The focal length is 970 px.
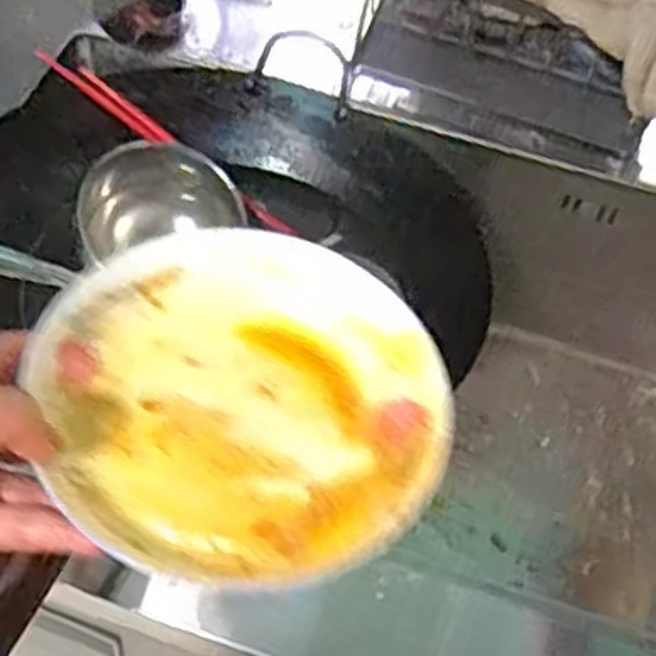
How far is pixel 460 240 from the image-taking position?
82.9 cm

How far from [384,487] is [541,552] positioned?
0.45m

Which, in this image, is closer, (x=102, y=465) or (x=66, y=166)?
(x=102, y=465)

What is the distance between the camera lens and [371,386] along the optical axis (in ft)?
1.39

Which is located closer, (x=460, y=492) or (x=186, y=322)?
(x=186, y=322)

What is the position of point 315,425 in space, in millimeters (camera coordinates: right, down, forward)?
(-6, 42, 418)

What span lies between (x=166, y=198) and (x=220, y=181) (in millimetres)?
43

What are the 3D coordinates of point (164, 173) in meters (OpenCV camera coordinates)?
(-0.123, -0.114, 0.739)

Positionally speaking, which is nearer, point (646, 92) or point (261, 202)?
point (646, 92)

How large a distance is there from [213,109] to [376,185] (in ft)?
0.47

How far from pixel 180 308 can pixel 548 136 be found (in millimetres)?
461

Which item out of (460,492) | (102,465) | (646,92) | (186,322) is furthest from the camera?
(460,492)

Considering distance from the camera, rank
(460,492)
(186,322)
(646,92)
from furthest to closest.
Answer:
(460,492) > (646,92) > (186,322)

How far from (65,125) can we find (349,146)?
0.23 metres

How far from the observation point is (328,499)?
38.5cm

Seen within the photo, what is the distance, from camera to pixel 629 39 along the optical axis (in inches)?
27.56

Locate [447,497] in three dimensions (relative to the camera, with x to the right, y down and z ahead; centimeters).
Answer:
(10.0, 14.4, 81.1)

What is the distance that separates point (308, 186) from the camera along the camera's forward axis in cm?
81.9

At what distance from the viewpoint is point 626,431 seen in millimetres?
843

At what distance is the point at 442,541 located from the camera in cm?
79.5

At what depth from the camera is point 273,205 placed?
2.695 feet

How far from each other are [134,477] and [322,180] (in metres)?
0.48

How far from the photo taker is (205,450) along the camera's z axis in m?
0.40
